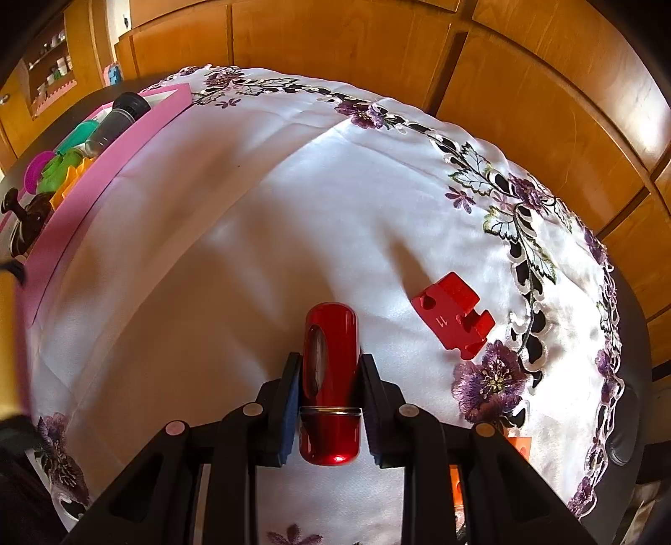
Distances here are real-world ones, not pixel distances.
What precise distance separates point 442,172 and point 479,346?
16.3 cm

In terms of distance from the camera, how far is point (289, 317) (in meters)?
0.129

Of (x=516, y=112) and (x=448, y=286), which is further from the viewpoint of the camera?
(x=516, y=112)

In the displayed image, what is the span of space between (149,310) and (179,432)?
3.28 inches

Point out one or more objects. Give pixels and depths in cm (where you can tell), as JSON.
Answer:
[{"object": "glossy red cylinder", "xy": [331, 377], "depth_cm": 9.9}, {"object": "pink box", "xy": [105, 168]}, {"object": "white flowered tablecloth", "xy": [252, 252], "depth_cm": 14.1}, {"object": "red notched block", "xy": [452, 321], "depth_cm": 12.0}]

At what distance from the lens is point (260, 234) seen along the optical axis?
0.146 metres

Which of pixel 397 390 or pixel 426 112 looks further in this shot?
pixel 426 112

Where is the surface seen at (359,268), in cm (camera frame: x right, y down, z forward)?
(1.7, -1.4, 14.7)

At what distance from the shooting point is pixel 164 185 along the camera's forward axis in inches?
6.04

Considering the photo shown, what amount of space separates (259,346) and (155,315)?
2.44 inches

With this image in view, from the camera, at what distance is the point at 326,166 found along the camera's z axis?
179mm

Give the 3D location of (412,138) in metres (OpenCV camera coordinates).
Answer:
(0.083, -0.155, 0.216)

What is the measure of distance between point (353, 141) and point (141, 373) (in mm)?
233

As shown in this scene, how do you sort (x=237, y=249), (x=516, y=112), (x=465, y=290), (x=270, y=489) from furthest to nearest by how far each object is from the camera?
(x=516, y=112) → (x=237, y=249) → (x=465, y=290) → (x=270, y=489)

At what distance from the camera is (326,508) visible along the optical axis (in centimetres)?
8.9

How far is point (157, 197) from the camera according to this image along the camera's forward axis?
0.486 feet

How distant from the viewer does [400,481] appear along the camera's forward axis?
0.098m

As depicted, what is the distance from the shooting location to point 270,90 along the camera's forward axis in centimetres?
23.5
